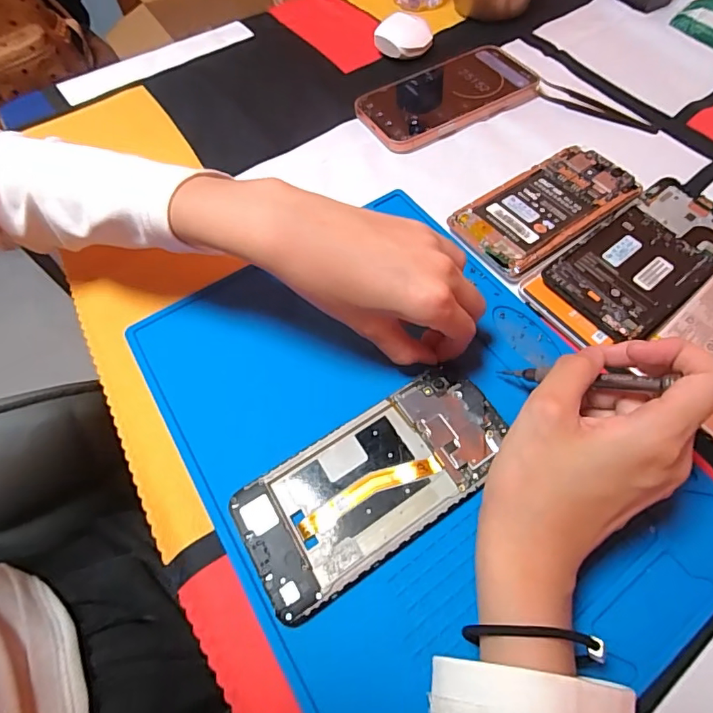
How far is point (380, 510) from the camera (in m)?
0.261
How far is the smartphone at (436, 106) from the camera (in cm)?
45.9
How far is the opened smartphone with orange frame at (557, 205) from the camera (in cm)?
36.9
